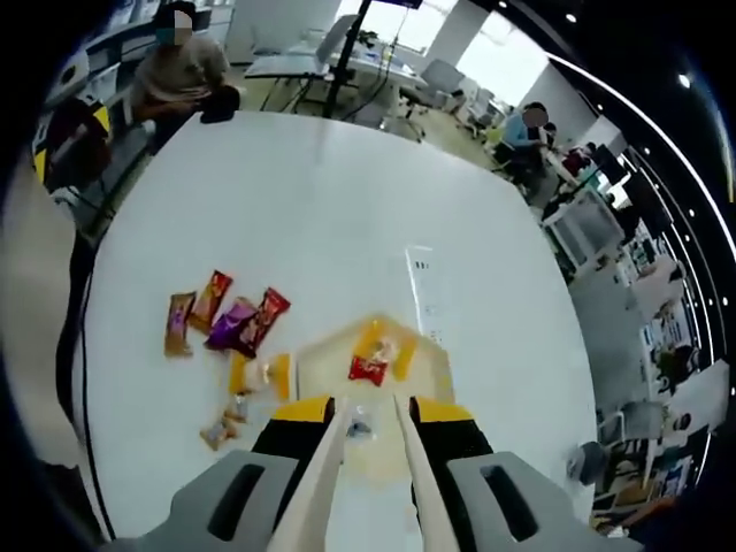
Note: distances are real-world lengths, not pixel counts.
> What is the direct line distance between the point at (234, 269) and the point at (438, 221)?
407 mm
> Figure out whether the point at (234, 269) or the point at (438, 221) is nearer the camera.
The point at (234, 269)
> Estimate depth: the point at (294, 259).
341 mm
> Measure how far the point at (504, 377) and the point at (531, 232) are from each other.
549 mm
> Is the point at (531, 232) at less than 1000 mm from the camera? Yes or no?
Yes
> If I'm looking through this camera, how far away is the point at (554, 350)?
457 mm
